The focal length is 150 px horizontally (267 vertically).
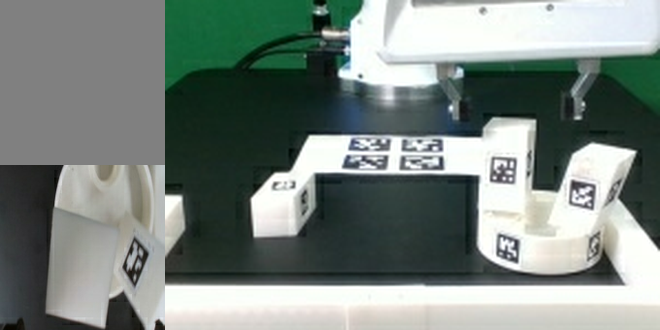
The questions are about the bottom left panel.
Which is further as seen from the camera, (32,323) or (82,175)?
(32,323)

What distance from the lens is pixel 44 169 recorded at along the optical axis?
6.77 inches

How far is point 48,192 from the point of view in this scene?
0.177 meters

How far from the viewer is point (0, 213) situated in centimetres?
17.6

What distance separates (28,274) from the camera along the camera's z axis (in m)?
0.193

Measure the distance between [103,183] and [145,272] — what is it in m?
0.070

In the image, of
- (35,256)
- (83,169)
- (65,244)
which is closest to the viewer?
(65,244)

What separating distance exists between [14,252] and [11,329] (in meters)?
0.123

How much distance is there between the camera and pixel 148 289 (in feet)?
0.379

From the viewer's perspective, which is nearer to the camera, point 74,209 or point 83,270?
point 83,270

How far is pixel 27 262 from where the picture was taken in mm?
190

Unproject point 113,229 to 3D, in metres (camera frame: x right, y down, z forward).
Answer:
(0.016, -0.005, 0.082)

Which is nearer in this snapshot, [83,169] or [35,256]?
[83,169]

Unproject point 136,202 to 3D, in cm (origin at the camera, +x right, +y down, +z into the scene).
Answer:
(6.2, -2.9, 17.9)

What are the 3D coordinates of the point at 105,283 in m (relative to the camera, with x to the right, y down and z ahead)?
(0.013, 0.012, 0.086)

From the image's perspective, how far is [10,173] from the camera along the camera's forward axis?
170 millimetres

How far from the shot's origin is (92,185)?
173 millimetres

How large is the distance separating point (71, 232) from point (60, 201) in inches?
3.47

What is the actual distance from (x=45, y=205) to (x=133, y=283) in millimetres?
109

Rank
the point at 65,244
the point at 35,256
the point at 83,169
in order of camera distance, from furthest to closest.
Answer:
1. the point at 35,256
2. the point at 83,169
3. the point at 65,244

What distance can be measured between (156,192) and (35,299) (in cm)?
15.8

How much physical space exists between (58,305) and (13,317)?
0.144 metres

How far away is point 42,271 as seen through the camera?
194 mm
